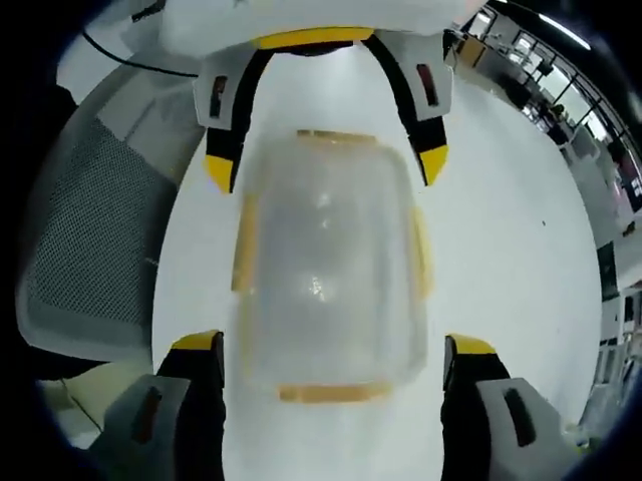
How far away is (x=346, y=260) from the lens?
194mm

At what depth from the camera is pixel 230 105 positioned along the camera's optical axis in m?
0.082

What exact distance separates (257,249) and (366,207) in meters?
0.115

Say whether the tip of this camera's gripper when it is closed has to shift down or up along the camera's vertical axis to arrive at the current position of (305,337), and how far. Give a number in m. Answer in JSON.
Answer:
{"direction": "down", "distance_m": 0.025}

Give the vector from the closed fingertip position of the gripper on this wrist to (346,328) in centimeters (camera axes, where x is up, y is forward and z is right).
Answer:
(-1.9, 4.7, 0.5)

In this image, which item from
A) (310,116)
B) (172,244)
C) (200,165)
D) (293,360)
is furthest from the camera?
(310,116)

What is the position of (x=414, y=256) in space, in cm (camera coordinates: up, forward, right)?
(-1.3, 20.1, 8.7)

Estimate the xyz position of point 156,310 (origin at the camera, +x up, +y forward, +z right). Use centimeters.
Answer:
(-6.9, 15.8, -17.7)

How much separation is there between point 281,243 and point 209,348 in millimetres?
126

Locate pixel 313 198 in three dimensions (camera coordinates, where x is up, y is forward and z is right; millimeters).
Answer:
(45, 211, -15)

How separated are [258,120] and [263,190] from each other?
0.121m

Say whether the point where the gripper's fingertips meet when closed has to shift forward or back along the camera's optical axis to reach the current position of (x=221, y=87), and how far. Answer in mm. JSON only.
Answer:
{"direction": "back", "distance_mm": 53}

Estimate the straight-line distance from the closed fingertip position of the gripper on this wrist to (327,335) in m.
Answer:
0.051

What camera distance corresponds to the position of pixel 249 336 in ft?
0.538

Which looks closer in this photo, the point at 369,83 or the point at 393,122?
the point at 393,122

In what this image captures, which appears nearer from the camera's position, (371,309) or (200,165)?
(371,309)

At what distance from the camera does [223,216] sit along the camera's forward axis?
196 mm

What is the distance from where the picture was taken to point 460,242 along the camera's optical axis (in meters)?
0.212

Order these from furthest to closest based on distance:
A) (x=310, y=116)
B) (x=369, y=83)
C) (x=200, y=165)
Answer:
1. (x=369, y=83)
2. (x=310, y=116)
3. (x=200, y=165)

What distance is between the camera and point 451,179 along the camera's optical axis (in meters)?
0.241

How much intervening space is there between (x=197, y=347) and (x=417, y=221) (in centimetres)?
22.1

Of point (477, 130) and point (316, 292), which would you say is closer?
point (316, 292)

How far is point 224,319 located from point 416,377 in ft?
0.621

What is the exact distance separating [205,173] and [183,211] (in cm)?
5.3

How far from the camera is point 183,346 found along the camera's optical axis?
0.237 feet

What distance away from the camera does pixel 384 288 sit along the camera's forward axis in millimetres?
188

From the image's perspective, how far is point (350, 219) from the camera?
207 mm
